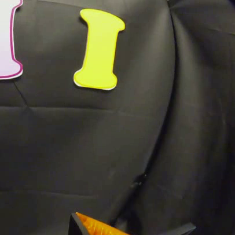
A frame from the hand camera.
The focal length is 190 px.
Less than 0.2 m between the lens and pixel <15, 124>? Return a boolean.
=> False
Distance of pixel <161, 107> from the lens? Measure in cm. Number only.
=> 73.8
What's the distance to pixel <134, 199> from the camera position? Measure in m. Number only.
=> 0.784
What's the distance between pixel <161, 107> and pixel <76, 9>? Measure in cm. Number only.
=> 49.7
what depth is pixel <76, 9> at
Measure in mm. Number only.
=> 509
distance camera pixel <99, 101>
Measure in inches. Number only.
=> 23.4
